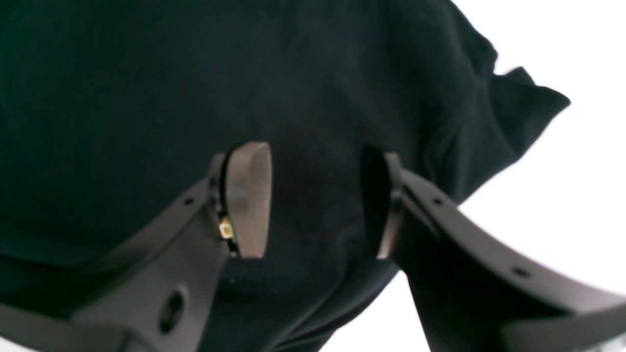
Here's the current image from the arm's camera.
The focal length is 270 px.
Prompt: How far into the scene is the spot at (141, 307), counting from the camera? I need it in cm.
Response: 5.6 centimetres

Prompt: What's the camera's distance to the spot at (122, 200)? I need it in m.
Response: 0.160 metres

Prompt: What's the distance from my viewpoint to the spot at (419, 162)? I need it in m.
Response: 0.169 metres

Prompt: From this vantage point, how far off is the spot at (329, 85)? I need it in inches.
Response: 6.9 inches

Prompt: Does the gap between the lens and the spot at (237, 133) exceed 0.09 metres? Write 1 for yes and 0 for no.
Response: 1

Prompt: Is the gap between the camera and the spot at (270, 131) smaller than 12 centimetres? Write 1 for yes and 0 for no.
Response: 0

